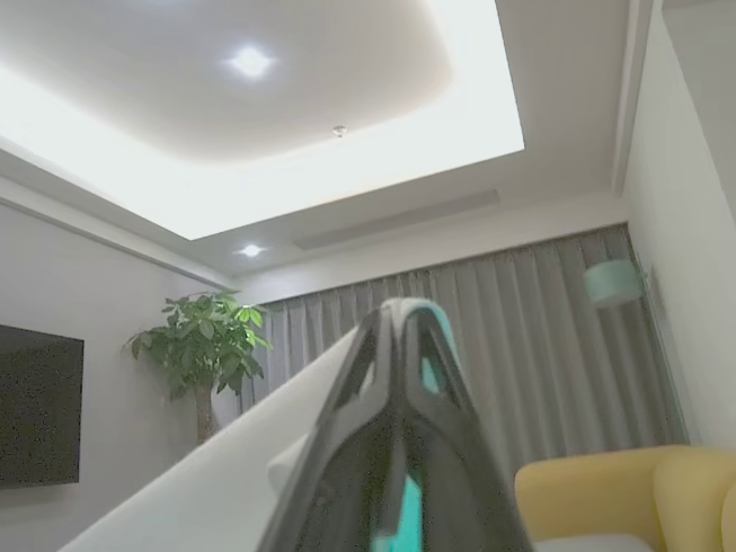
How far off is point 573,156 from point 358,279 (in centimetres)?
171.8

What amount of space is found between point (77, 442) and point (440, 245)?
2492 millimetres

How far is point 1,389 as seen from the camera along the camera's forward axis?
2488mm

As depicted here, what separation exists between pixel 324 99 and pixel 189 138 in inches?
30.01

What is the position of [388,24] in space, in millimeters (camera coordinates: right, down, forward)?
(85, -1028, 2273)

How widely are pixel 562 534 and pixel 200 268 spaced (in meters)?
3.005

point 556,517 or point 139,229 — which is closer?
point 556,517

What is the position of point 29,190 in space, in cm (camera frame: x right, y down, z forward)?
(-176.7, -44.6, 298.3)

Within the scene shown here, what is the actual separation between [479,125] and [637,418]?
1952mm

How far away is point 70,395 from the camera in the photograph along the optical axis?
280.0 cm

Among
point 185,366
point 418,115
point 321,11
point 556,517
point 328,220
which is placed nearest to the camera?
point 321,11

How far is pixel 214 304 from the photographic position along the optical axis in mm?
3573

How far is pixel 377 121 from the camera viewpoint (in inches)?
114.63

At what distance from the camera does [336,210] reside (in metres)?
3.702

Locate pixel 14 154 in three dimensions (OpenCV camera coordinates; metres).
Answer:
(-1.648, -0.565, 2.656)

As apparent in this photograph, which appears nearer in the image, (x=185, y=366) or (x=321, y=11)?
(x=321, y=11)

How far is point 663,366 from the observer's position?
3.235 m

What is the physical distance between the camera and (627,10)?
85.69 inches

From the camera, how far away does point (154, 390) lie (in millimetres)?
3459

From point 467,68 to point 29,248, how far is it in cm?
237.6

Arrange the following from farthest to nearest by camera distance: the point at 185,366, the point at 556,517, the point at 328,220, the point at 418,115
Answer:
1. the point at 328,220
2. the point at 185,366
3. the point at 418,115
4. the point at 556,517

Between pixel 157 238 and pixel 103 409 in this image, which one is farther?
pixel 157 238

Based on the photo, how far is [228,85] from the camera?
2566 mm
